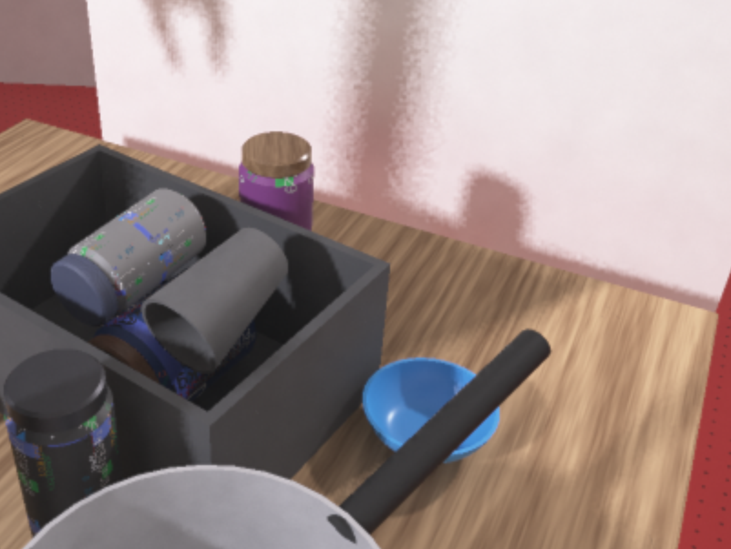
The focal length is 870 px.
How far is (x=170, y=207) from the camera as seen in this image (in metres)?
0.64

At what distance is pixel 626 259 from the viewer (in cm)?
98.9

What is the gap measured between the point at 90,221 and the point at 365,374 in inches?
11.54

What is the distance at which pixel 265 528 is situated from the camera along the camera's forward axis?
0.49 m

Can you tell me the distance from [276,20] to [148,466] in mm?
617

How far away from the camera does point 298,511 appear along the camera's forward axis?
474 millimetres

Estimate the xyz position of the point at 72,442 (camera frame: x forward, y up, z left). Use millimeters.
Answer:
(461, -91, 159)

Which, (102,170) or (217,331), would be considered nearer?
(217,331)

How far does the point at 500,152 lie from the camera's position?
38.55 inches

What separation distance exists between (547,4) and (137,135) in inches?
23.35

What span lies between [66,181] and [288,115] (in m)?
0.40

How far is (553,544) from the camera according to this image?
0.59 meters

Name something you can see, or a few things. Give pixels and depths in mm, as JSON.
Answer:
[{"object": "cup", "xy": [216, 300], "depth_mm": 561}, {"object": "jar", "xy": [128, 258], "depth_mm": 606}]

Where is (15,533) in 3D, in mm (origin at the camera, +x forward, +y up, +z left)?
(560, -171, 230)

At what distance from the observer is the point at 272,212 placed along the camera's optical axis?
2.347 feet

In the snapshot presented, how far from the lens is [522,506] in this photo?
61.5 centimetres
